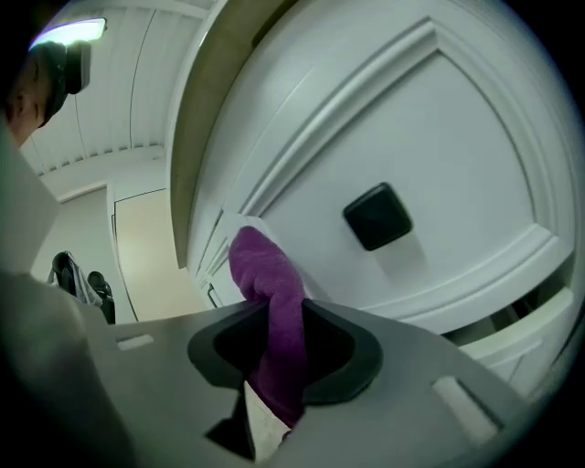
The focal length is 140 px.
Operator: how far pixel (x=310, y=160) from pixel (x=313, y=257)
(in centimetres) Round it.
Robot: 8
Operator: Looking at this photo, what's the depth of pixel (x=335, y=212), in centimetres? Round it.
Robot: 9
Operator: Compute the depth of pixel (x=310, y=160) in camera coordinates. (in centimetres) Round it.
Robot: 9
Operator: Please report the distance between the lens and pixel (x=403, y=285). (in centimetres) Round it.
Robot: 8
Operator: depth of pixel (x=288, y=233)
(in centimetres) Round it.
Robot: 13
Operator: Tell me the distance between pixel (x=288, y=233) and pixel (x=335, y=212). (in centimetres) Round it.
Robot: 5
